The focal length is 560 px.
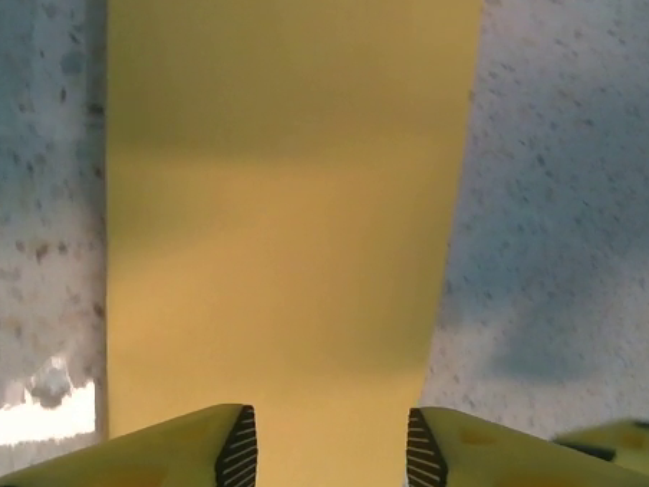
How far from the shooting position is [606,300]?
0.254m

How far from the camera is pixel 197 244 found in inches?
5.37

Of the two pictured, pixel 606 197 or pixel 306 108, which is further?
pixel 606 197

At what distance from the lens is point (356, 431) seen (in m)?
0.189

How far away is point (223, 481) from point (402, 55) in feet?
0.392

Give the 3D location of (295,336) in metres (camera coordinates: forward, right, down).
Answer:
(0.162, -0.008, 0.027)

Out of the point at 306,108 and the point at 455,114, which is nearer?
the point at 306,108

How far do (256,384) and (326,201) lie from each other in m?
0.055

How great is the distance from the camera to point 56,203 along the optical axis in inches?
4.57

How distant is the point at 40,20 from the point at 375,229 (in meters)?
0.100

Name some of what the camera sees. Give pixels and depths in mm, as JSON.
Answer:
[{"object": "sheet", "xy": [283, 170], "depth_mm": 143}]

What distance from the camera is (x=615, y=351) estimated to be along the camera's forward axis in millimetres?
273

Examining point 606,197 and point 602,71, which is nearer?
point 602,71

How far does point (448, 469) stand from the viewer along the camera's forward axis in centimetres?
6.8

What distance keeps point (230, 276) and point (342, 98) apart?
0.055m

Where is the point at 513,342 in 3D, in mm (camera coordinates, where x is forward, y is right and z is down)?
(223, 75, 39)

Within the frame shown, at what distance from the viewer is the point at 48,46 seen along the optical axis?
10.6 centimetres

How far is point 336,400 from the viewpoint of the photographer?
179mm
